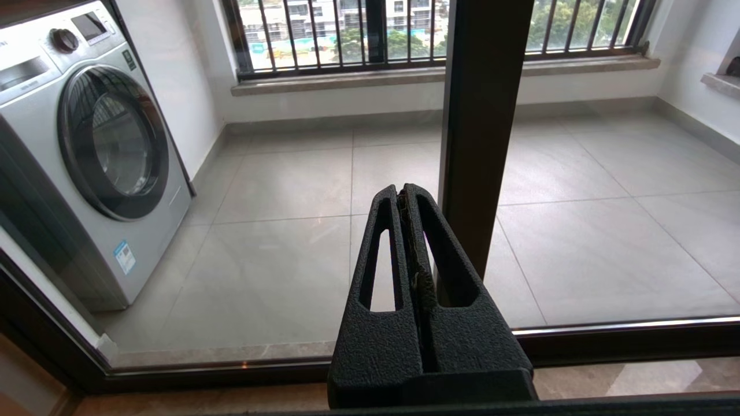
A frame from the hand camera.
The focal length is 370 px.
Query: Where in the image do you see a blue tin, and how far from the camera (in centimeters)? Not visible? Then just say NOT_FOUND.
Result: NOT_FOUND
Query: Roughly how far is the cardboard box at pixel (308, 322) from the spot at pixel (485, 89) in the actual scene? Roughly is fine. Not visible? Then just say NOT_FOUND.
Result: NOT_FOUND
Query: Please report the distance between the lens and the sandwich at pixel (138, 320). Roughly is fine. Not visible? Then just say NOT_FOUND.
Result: NOT_FOUND
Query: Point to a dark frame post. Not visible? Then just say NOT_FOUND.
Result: (480, 126)
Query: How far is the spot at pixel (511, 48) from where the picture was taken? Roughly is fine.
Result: roughly 40 cm
